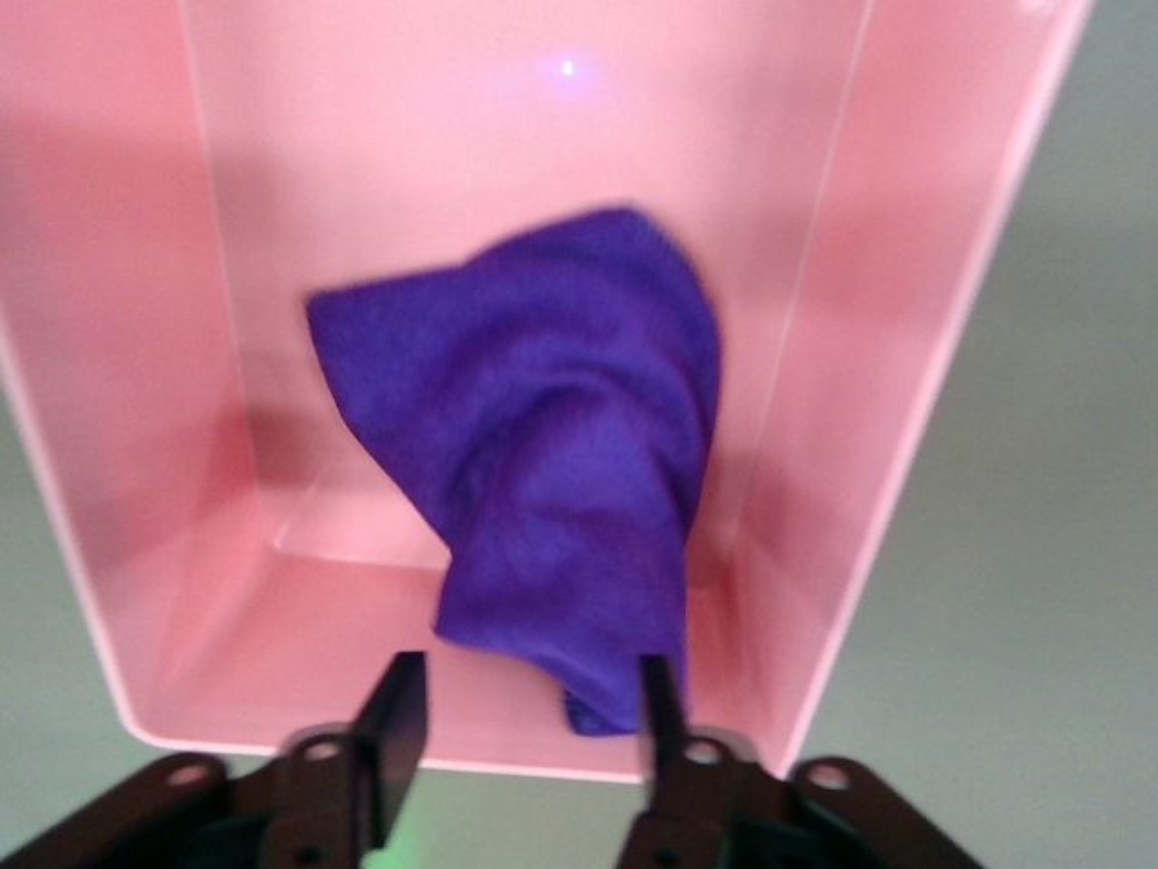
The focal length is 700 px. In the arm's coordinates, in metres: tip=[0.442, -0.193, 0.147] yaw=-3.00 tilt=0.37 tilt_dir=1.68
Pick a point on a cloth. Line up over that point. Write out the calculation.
Cloth: pixel (529, 384)
Going straight down, the gripper lands at: (554, 457)
Error right in the image ≈ -0.009 m
Error up in the image ≈ 0.022 m
Image right, in the arm's axes = (cos(yaw), sin(yaw)) = (cos(-3.00), sin(-3.00)) = (-0.990, -0.141)
Image up, in the arm's axes = (-sin(yaw), cos(yaw)) = (0.141, -0.990)
Move = error right · image right + error up · image up = -0.009 · (-0.990, -0.141) + 0.022 · (0.141, -0.990) = (0.012, -0.021) m
Goal = tip + move = (0.442, -0.193) + (0.012, -0.021) = (0.454, -0.214) m
Length of the move = √(0.012² + (-0.021)²) = 0.024 m
Lined up before the move (within 0.02 m)? 0.024 ≥ 0.02, so no
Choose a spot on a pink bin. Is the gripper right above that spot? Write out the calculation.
Pink bin: pixel (214, 158)
Going straight down, the gripper lands at: (554, 457)
Error right in the image ≈ -0.119 m
Error up in the image ≈ 0.103 m
Image right, in the arm's axes = (cos(yaw), sin(yaw)) = (cos(-3.00), sin(-3.00)) = (-0.990, -0.141)
Image up, in the arm's axes = (-sin(yaw), cos(yaw)) = (0.141, -0.990)
Move = error right · image right + error up · image up = -0.119 · (-0.990, -0.141) + 0.103 · (0.141, -0.990) = (0.132, -0.085) m
Goal = tip + move = (0.442, -0.193) + (0.132, -0.085) = (0.574, -0.278) m
Length of the move = √(0.132² + (-0.085)²) = 0.157 m
Lined up (within 0.02 m)? 0.157 ≥ 0.02, so no
